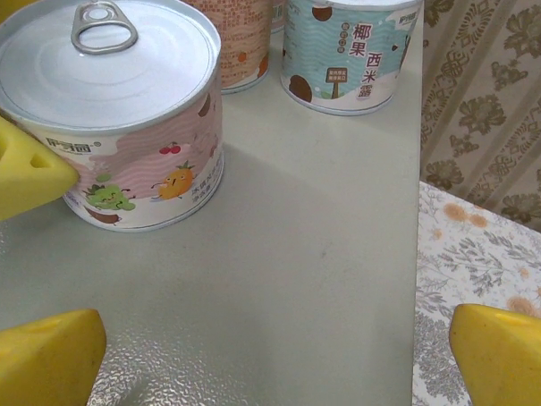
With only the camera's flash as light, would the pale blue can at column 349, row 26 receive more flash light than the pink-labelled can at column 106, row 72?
no
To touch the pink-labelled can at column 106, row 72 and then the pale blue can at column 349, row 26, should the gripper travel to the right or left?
right
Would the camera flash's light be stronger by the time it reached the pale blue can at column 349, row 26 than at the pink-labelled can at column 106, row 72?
no
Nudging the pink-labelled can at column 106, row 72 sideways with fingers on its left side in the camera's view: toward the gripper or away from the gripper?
toward the gripper
